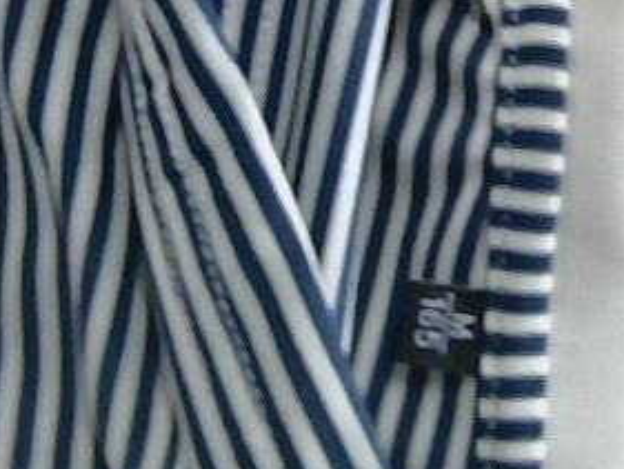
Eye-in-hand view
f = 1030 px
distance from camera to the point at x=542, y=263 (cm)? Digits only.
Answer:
16.2
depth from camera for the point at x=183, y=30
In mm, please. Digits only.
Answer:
160
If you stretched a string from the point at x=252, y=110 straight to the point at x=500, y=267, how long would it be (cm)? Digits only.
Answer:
4.7
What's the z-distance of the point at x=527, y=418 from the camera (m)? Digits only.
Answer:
0.162
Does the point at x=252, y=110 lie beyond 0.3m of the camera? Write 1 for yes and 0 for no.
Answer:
0
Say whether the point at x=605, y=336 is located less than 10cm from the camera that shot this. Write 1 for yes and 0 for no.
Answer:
0
